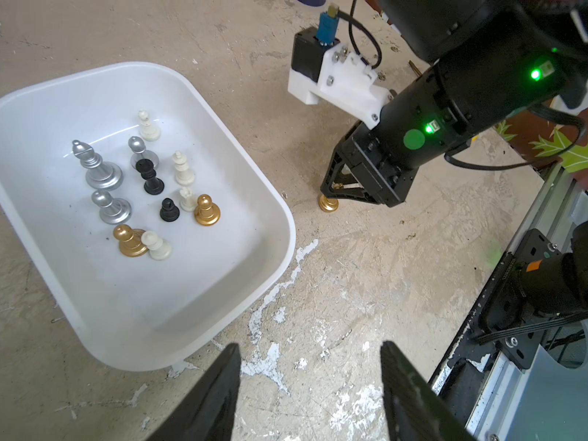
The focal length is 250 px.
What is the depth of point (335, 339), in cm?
25.7
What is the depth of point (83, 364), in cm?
19.8
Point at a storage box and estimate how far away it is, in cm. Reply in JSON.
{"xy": [177, 301], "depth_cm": 22.9}
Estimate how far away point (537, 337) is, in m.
0.32
